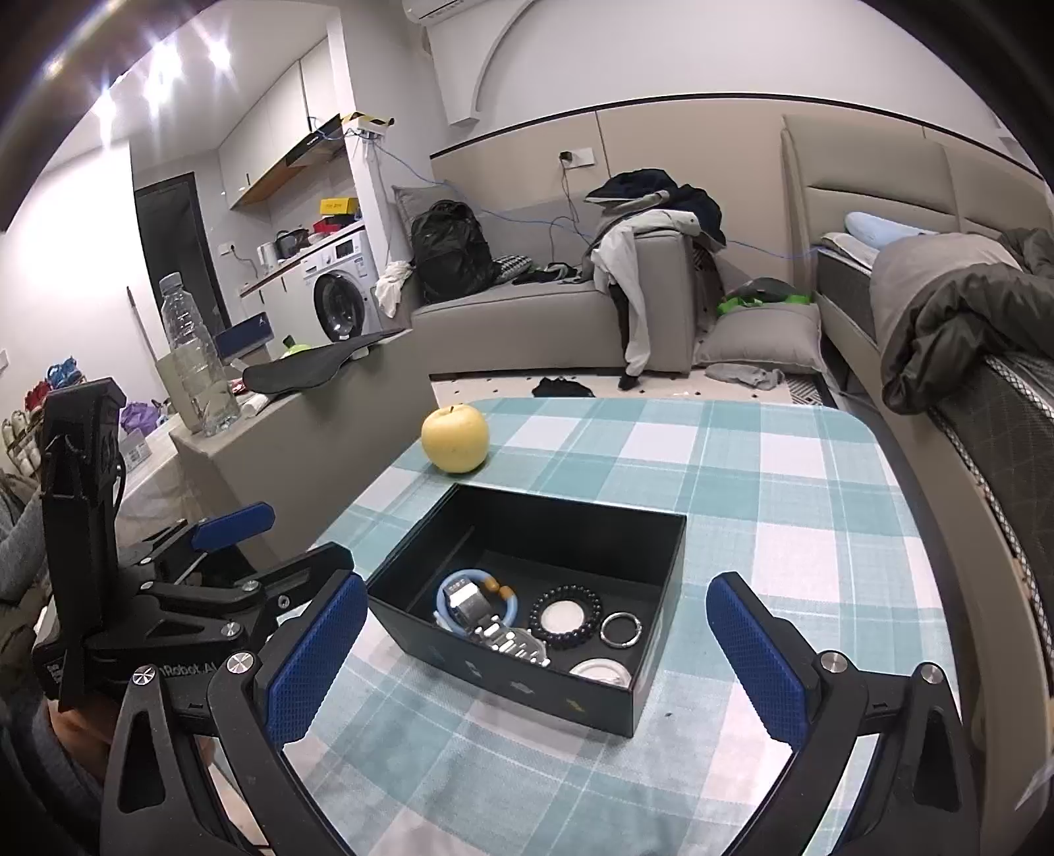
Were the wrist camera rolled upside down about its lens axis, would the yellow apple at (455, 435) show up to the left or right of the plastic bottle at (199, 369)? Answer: Left.
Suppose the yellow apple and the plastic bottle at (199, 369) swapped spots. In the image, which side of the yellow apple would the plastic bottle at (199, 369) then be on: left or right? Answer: Right.
